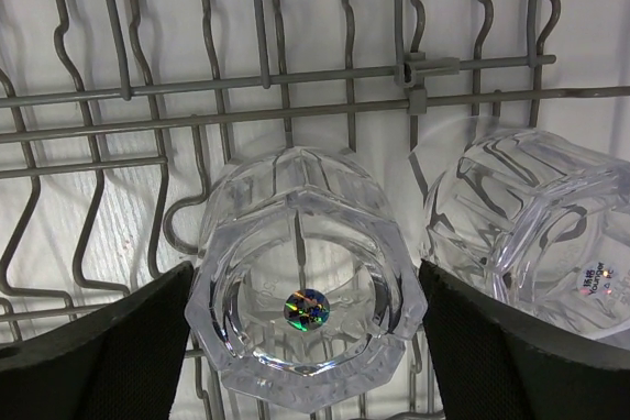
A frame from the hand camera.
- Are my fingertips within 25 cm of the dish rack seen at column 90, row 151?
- yes
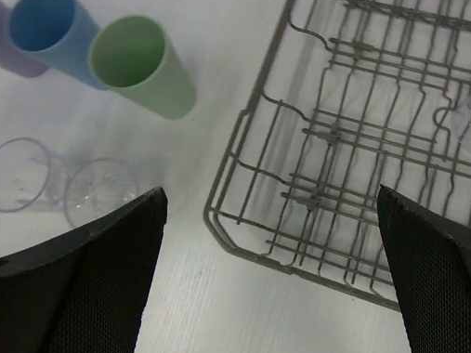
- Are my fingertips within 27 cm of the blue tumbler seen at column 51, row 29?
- no
